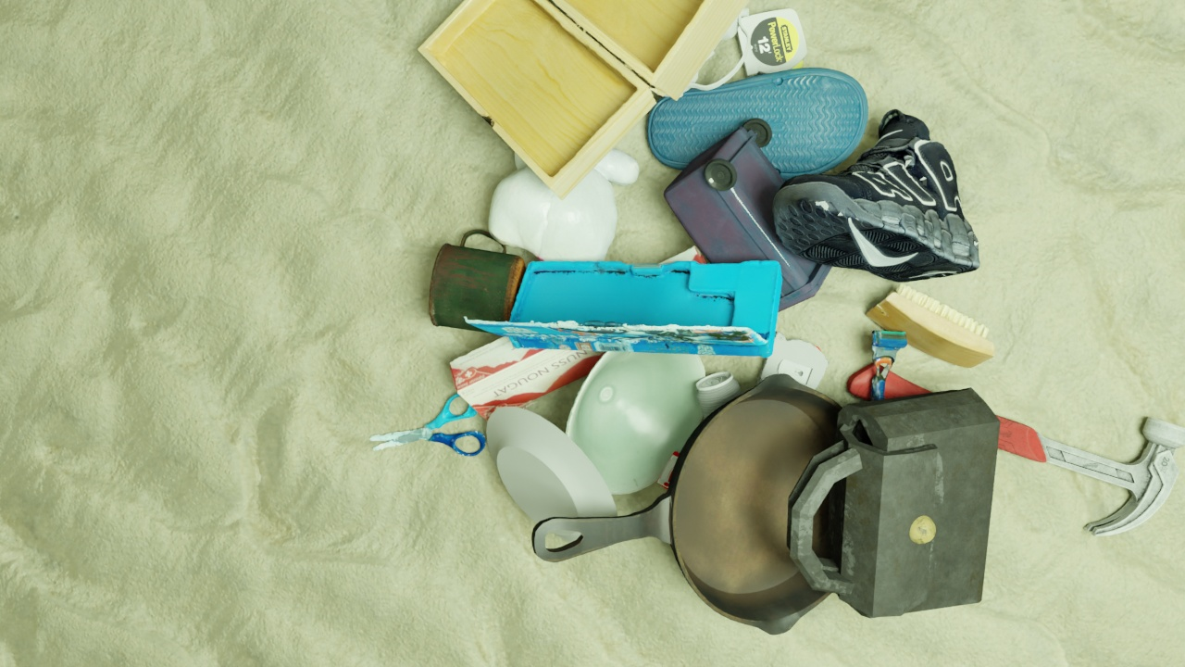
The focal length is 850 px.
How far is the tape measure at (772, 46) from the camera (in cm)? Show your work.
Opposite edges: (741, 47), (804, 34)
Actual span parallel to the image plane ≈ 6.4 cm
Span in pixels = √((804 − 741)² + (47 − 34)²) = 64 px
Depth = focal length × actual span ÷ span in pixels = 850 × 6.4 ÷ 64 = 85.0 cm
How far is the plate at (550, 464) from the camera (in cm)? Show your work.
Opposite edges: (498, 407), (590, 516)
Actual span parallel to the image plane ≈ 13.9 cm
Span in pixels = √((590 − 498)² + (516 − 407)²) = 143 px
Depth = focal length × actual span ÷ span in pixels = 850 × 13.9 ÷ 143 = 82.6 cm
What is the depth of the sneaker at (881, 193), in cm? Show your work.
Opposite edges: (774, 226), (971, 226)
Actual span parallel to the image plane ≈ 17.8 cm
Span in pixels = 971 − 774 = 197 px
Depth = focal length × actual span ÷ span in pixels = 850 × 17.8 ÷ 197 = 76.8 cm
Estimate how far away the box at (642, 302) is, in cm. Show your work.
Opposite edges: (466, 314), (778, 314)
Actual span parallel to the image plane ≈ 27.4 cm
Span in pixels = 778 − 466 = 312 px
Depth = focal length × actual span ÷ span in pixels = 850 × 27.4 ÷ 312 = 74.6 cm
